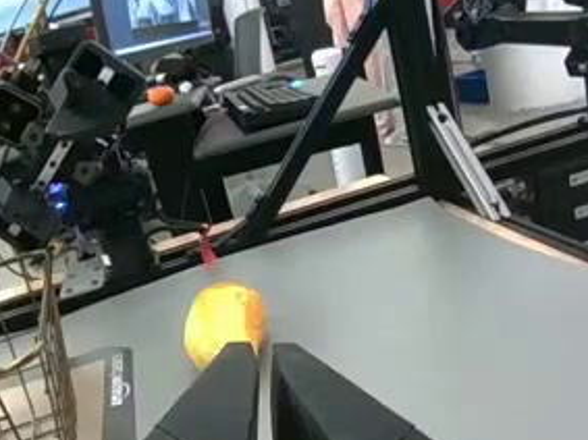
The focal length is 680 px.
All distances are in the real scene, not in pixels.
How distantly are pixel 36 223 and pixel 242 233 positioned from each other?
180 millimetres

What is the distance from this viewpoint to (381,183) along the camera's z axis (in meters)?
0.64

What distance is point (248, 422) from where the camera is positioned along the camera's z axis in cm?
7.5

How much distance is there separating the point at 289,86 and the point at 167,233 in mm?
213

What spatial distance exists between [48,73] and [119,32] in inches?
4.32

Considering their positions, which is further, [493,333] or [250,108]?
[250,108]

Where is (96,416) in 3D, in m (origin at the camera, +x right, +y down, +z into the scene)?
(-0.122, 0.121, 0.399)

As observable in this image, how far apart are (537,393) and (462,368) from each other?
0.04m

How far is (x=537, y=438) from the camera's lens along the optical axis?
0.31 meters

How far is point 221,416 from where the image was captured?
76 millimetres

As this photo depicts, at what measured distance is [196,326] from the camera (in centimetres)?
42.6

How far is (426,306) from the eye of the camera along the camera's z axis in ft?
1.43

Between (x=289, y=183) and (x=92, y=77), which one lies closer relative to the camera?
(x=92, y=77)

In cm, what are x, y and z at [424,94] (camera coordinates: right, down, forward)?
(13.2, -12.9, 72.8)

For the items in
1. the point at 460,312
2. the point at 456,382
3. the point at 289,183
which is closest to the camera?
the point at 456,382

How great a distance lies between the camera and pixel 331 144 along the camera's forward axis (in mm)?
752

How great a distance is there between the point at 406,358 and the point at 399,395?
0.03 metres

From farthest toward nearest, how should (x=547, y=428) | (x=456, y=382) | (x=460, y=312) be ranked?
1. (x=460, y=312)
2. (x=456, y=382)
3. (x=547, y=428)

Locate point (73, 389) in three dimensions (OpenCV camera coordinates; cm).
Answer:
(-14.8, 11.3, 43.1)

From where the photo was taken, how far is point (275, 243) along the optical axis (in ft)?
1.88

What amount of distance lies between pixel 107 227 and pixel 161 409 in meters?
0.30

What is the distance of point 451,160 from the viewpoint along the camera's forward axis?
626mm

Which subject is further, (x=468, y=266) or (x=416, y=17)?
(x=416, y=17)
